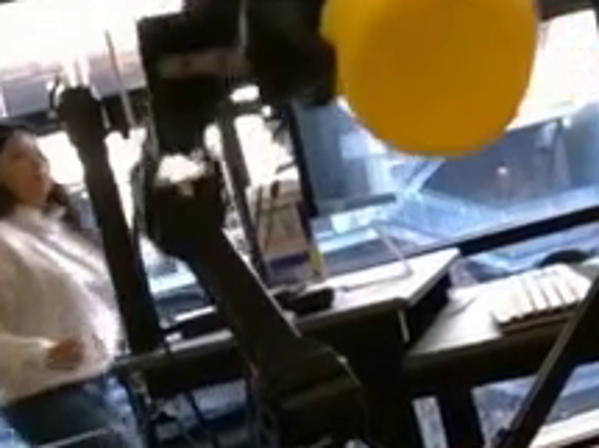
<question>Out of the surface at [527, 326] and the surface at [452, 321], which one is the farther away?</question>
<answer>the surface at [452, 321]</answer>
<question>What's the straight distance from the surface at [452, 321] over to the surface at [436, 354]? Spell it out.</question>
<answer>seventeen centimetres</answer>
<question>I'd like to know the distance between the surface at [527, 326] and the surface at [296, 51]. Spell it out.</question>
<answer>seventy-seven centimetres</answer>
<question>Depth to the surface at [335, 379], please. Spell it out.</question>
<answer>seventy-five centimetres</answer>
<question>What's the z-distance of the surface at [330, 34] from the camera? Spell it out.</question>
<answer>fifty-one centimetres</answer>
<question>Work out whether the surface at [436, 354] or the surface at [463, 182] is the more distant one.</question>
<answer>the surface at [463, 182]</answer>
